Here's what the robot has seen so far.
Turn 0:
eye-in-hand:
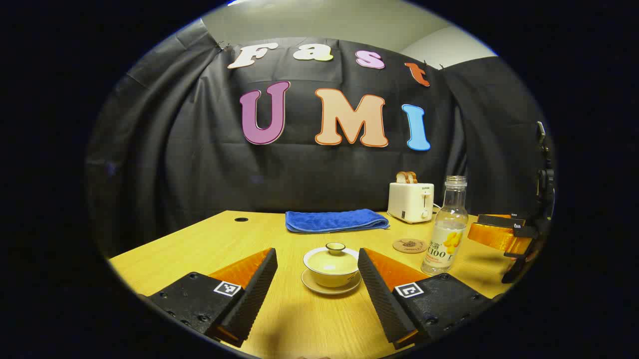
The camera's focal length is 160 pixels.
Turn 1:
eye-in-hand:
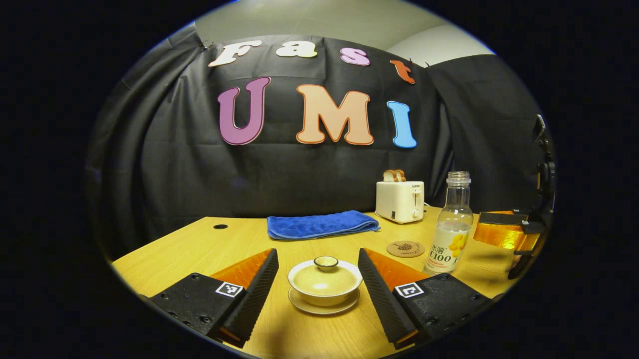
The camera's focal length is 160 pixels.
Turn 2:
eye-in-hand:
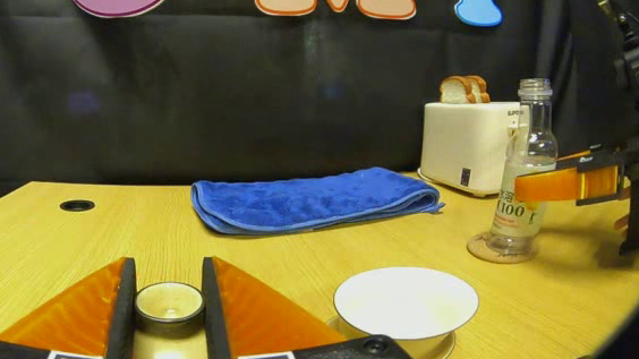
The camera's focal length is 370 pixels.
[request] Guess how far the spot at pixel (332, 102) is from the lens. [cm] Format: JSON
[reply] {"answer_cm": 66.2}
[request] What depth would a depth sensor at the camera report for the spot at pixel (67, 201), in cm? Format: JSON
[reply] {"answer_cm": 46.0}
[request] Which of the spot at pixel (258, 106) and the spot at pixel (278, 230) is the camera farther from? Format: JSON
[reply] {"answer": "spot at pixel (258, 106)"}
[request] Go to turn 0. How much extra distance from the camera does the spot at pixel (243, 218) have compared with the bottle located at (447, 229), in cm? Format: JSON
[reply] {"answer_cm": 41.0}
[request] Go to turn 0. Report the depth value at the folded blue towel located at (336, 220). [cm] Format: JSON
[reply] {"answer_cm": 50.9}
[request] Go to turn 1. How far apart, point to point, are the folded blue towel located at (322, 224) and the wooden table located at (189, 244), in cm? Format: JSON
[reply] {"answer_cm": 39.3}
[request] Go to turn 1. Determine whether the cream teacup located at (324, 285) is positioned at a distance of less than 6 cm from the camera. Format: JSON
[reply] {"answer": false}
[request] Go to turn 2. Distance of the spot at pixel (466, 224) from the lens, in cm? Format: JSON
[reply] {"answer_cm": 47.2}
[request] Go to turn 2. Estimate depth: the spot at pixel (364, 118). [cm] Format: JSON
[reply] {"answer_cm": 69.4}
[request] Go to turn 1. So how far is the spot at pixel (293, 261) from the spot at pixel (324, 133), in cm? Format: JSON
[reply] {"answer_cm": 55.2}
